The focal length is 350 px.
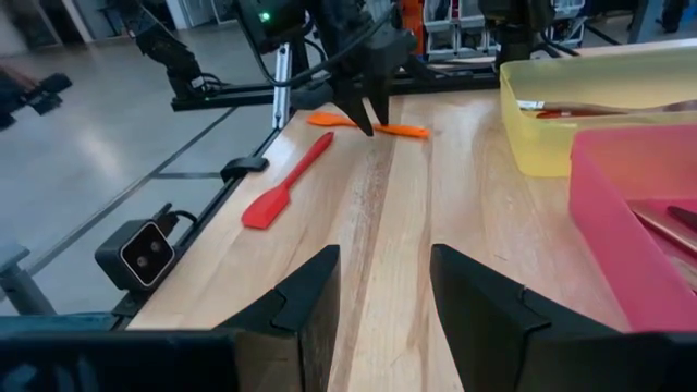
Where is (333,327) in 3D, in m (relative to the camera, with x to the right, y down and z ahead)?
(-0.004, 0.033, 0.090)

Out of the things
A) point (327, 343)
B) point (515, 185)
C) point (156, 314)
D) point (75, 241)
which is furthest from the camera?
point (75, 241)

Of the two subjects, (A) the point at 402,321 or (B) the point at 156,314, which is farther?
(B) the point at 156,314

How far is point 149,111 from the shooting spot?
3.383 metres

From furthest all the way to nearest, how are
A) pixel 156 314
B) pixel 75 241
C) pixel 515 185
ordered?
pixel 75 241
pixel 515 185
pixel 156 314

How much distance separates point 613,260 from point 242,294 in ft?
0.885

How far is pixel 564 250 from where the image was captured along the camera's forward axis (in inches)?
10.79

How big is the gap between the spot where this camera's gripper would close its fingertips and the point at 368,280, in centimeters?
17.6

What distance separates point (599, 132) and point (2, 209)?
3.052 meters

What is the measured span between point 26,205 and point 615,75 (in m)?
2.960

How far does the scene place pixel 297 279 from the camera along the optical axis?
80 mm

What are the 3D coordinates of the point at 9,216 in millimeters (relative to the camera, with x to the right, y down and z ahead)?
(-2059, 110, 2112)

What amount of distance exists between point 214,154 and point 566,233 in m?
2.414

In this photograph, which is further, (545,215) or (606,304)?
(545,215)

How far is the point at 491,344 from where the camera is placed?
6.9 cm

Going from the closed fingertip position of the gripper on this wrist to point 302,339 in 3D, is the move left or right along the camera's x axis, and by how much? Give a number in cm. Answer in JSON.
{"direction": "left", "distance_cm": 1.9}

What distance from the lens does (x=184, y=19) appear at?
17.866 ft

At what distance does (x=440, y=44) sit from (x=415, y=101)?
5.525ft

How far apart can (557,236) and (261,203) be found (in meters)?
0.281

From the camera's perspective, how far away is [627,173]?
29.9cm

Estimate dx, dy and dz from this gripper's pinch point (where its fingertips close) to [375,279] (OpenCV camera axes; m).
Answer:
(0.009, 0.046, 0.170)

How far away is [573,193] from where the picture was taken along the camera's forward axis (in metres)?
0.293

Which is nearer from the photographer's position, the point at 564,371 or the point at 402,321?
the point at 564,371

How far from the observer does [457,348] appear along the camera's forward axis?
0.281 feet

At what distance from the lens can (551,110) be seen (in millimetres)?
443

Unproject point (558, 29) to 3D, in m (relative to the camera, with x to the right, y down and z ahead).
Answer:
(1.076, -0.869, 1.808)

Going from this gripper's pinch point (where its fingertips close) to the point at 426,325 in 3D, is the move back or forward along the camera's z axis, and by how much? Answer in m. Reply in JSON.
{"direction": "forward", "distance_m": 0.131}
